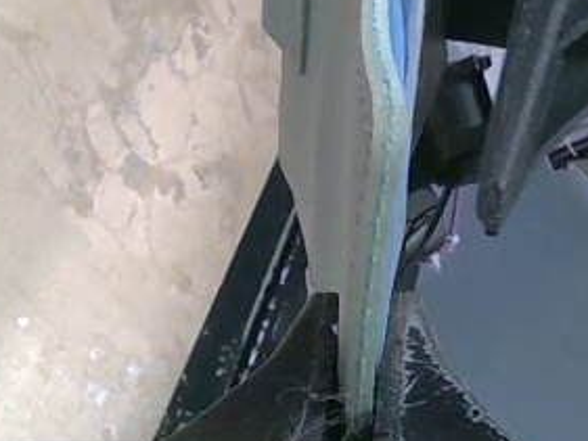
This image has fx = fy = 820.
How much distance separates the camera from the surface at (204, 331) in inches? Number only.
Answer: 21.1
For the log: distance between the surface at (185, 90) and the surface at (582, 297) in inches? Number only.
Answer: 21.4
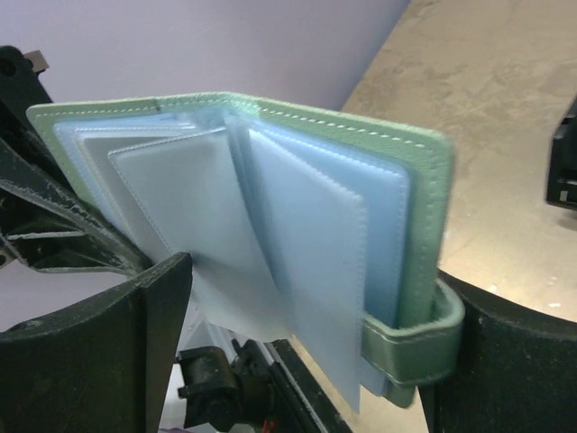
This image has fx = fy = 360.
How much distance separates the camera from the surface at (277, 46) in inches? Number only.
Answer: 24.1
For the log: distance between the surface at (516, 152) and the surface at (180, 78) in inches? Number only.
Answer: 19.2
